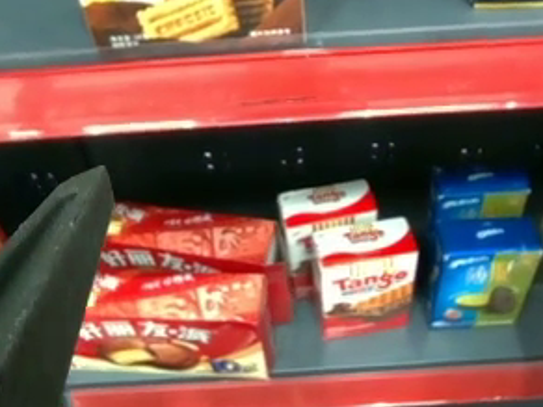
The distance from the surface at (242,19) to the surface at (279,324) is 41.4 cm.
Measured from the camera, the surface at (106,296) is 58.1 cm away.
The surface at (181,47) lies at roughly 32.7 cm from the camera.
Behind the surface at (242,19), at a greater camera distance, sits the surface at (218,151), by 43.0 cm.
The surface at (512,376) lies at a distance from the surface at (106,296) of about 42.1 cm.
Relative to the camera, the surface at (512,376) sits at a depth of 62.8 cm.
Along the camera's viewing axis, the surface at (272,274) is 60.3 cm out.
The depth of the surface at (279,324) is 66.2 cm.
